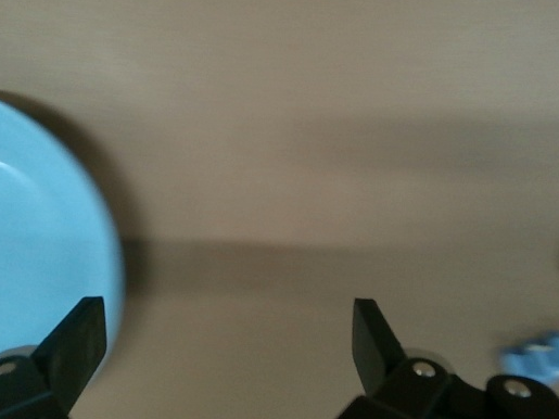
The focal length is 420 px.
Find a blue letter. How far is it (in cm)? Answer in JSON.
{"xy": [544, 355], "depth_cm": 23.6}
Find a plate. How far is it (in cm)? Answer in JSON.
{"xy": [3, 235], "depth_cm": 24.2}
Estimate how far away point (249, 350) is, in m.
0.249
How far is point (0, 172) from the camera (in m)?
0.236
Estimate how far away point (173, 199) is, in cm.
23.7
